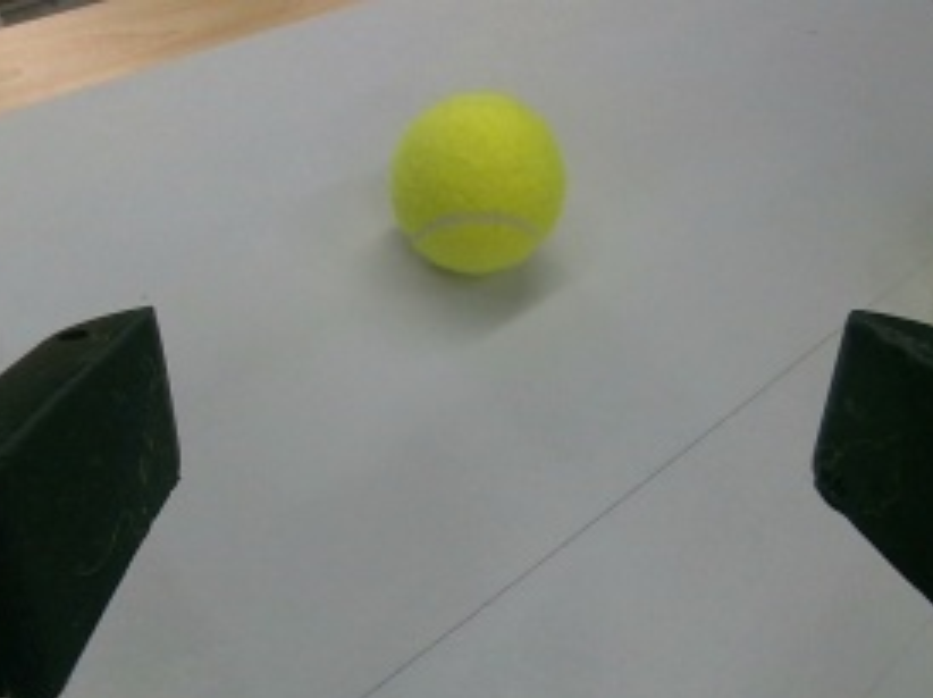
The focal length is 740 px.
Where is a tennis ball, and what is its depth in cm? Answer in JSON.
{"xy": [478, 175], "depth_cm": 25.1}
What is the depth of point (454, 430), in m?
0.26
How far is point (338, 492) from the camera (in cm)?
23.9
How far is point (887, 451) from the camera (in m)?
0.09
